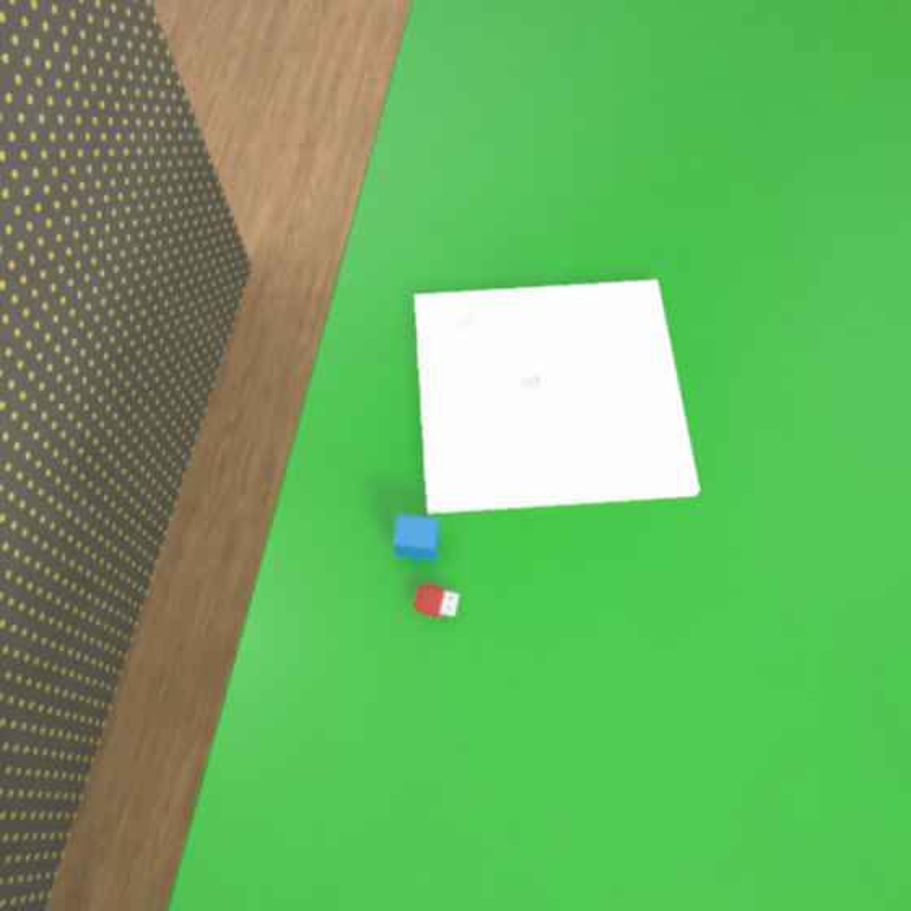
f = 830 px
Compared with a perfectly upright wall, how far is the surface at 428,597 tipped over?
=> 87°
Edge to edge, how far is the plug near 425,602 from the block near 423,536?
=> 1.7 centimeters
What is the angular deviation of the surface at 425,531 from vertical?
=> 90°
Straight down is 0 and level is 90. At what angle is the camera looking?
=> 24°
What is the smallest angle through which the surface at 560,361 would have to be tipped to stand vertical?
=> 90°
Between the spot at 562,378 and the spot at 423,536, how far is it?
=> 15.4 centimeters
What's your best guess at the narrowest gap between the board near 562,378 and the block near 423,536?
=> 1.2 centimeters
